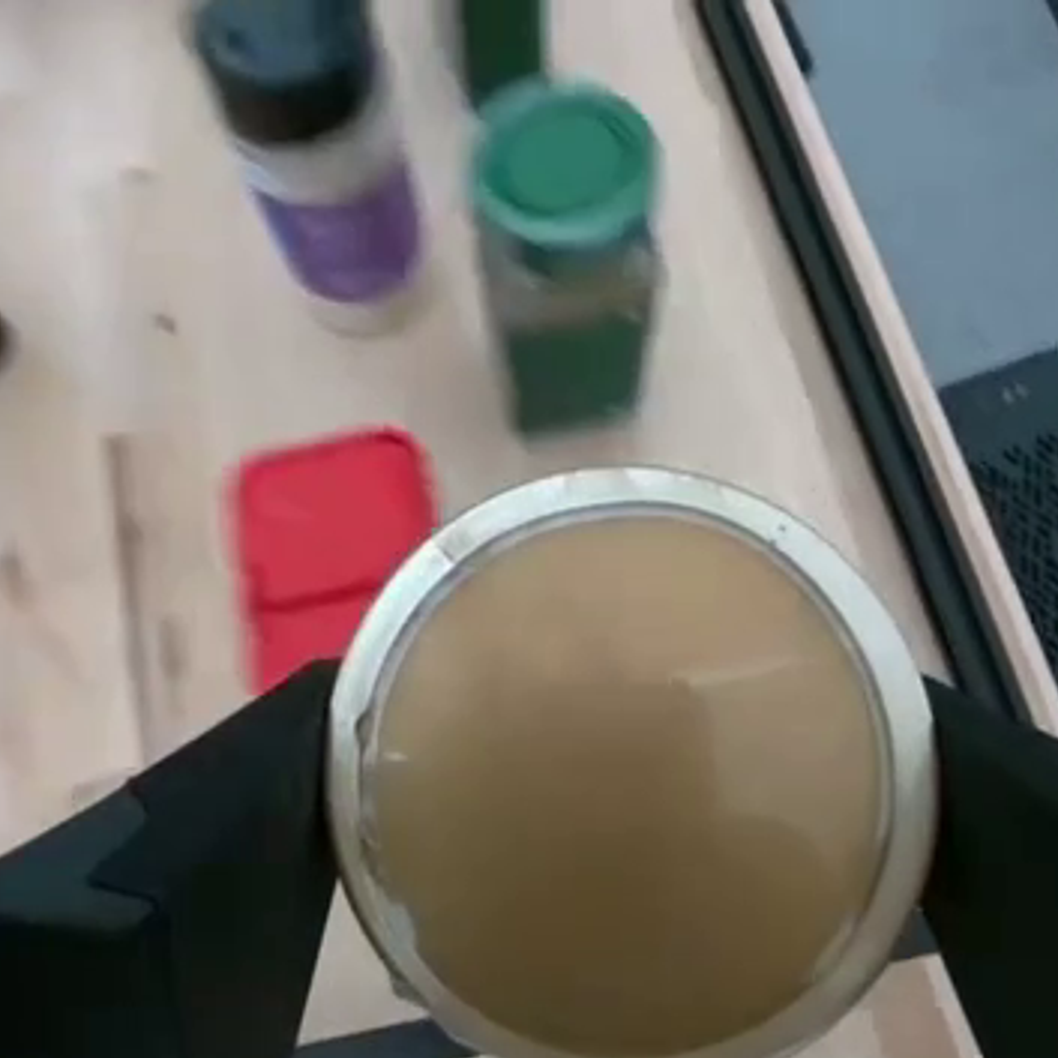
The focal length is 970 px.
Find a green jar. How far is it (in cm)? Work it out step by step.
Location: (570, 154)
Edge pixels: (482, 259), (659, 254)
Apparent span = sqrt((659 - 482)^2 + (259 - 254)^2) = 177 px
Physical span ≈ 4.3 cm
Depth = focal length * physical span / apparent span = 970 * 4.3 / 177 = 23.6 cm
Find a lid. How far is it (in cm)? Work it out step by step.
Location: (283, 49)
Edge pixels: (211, 71), (376, 71)
Apparent span = 376 - 211 = 165 px
Physical span ≈ 3.9 cm
Depth = focal length * physical span / apparent span = 970 * 3.9 / 165 = 22.9 cm
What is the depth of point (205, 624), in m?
0.453
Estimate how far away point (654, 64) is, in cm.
35.9
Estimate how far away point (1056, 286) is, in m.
1.418
